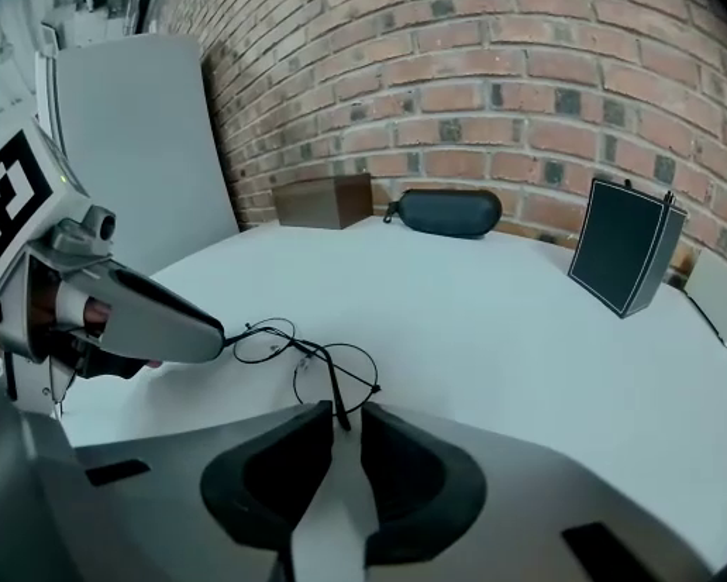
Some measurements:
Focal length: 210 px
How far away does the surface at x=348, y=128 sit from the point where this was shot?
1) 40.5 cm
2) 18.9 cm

1)

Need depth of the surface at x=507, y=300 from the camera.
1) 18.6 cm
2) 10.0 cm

1)

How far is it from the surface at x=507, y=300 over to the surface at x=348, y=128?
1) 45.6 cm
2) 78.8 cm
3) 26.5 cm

1)

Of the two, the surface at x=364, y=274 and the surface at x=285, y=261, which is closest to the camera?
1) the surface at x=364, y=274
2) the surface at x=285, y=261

1)

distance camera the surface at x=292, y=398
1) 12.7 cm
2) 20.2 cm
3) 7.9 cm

1)

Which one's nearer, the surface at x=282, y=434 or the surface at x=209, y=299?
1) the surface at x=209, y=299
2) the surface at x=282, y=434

2)

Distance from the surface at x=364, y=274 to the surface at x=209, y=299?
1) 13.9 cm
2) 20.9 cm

2)

